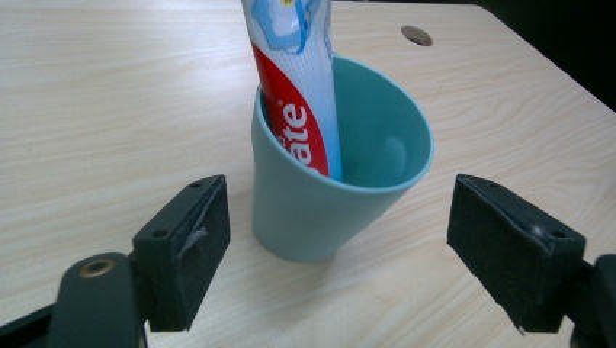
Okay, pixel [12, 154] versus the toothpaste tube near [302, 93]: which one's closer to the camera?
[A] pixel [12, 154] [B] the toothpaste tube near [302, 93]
[B] the toothpaste tube near [302, 93]
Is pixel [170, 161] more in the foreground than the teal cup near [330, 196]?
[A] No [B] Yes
[A] No
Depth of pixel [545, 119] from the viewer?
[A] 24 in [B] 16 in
[B] 16 in
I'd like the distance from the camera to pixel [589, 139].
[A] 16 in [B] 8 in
[A] 16 in
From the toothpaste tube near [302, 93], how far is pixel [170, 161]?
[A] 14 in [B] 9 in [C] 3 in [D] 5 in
[D] 5 in
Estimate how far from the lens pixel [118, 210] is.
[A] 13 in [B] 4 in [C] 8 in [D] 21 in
[C] 8 in
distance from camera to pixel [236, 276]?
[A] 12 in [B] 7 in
[B] 7 in
